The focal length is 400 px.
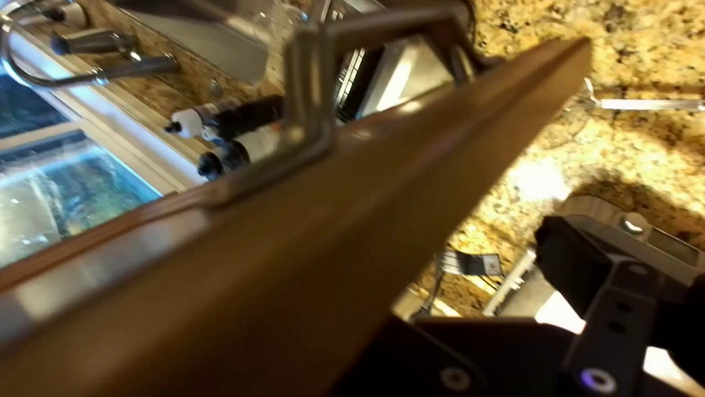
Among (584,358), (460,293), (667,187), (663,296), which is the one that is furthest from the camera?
(460,293)

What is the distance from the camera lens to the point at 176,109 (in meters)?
1.131

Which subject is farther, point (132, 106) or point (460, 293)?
point (132, 106)

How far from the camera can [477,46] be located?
672 millimetres

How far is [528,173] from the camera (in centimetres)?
71.3

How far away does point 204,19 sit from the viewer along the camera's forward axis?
1226 millimetres

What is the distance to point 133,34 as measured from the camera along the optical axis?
3.970 feet

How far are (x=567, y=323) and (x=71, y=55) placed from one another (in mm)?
1416

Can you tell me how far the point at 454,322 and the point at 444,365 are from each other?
0.027m

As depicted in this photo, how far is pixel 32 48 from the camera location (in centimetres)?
118.9

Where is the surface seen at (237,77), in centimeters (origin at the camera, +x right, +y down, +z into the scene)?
(-30.5, -31.4, 104.3)

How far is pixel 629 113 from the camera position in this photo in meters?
0.589

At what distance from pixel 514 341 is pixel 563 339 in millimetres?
11

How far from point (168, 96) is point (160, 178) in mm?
288

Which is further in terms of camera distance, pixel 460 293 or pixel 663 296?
pixel 460 293

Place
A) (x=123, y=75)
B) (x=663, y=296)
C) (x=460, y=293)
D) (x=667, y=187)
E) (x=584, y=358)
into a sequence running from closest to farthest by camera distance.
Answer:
(x=584, y=358) → (x=663, y=296) → (x=667, y=187) → (x=460, y=293) → (x=123, y=75)

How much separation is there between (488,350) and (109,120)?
49.59 inches

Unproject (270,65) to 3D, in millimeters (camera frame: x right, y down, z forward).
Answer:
(-202, -319, 967)

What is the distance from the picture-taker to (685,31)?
51.8cm

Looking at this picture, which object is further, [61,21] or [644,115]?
[61,21]

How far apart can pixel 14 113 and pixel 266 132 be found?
104.7 cm

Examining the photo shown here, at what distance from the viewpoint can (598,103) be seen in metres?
0.599

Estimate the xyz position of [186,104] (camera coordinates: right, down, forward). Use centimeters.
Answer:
(-48.0, -27.0, 115.2)
